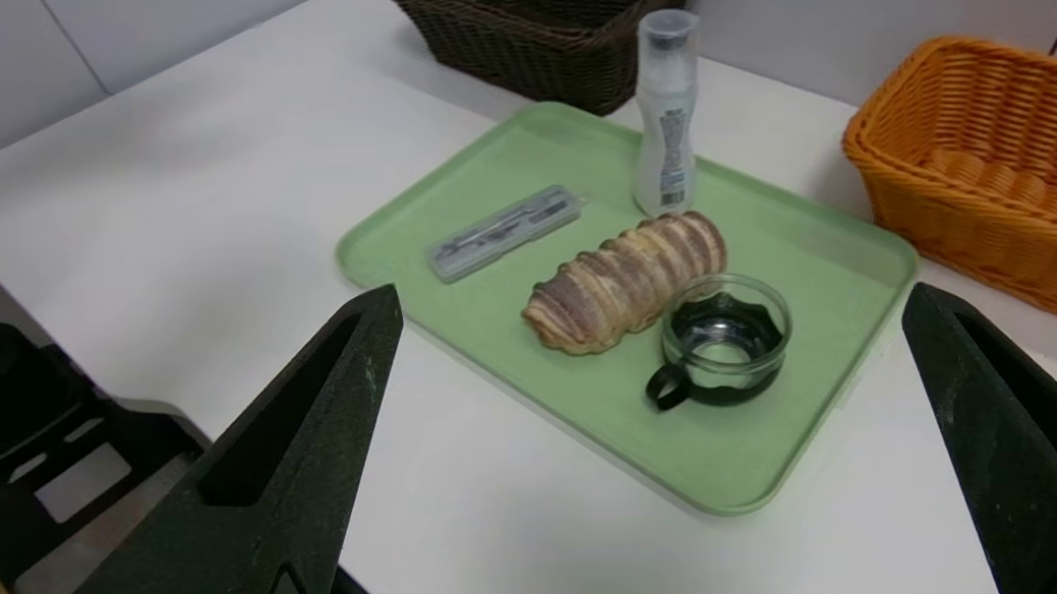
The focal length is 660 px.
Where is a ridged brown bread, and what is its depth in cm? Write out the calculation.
Location: (603, 297)
Edge pixels: (536, 333), (717, 231)
Span in pixels = sqrt((717 - 536)**2 + (333 - 231)**2) = 208 px
True span ~ 14.5 cm
Distance = focal length * true span / span in pixels = 660 * 14.5 / 208 = 46.0 cm
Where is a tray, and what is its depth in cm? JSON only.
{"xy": [716, 453], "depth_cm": 39.3}
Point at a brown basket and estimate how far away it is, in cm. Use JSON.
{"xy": [1051, 168], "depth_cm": 51.2}
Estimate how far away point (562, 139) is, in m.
0.601
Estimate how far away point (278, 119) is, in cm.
65.9
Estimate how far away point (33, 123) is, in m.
0.678
